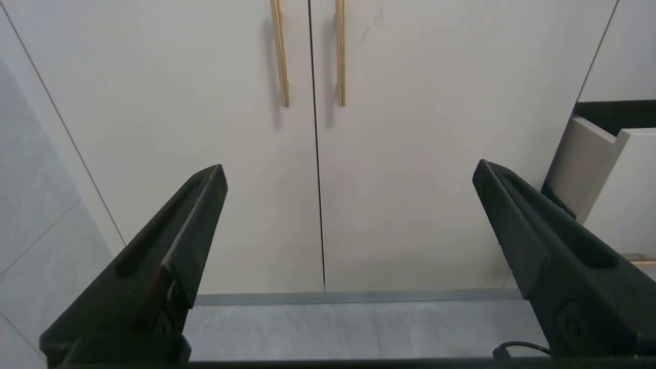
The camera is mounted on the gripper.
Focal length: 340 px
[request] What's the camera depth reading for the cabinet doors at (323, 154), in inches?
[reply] ~21.8 in
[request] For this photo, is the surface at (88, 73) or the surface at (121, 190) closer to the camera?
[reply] the surface at (88, 73)
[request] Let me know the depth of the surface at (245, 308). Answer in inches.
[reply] ~32.4 in
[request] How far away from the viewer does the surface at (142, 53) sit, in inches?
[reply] ~18.1 in
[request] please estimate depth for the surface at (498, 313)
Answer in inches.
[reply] ~31.4 in
